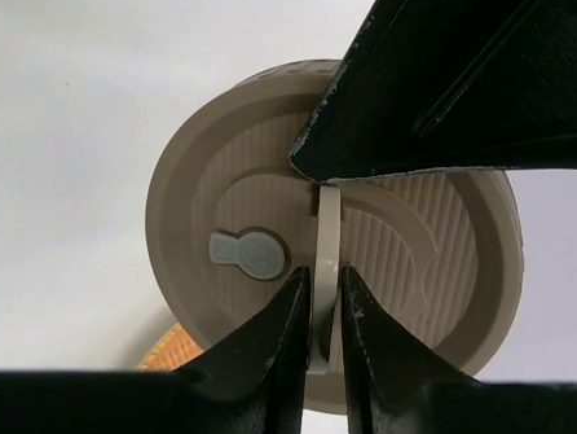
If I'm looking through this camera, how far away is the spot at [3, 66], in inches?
14 in
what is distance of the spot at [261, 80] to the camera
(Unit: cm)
14 cm
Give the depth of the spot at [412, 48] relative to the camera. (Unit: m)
0.10 m
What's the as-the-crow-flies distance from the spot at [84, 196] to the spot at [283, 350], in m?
0.37 m
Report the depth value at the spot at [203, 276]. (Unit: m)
0.17 m
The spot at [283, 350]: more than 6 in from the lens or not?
Nope
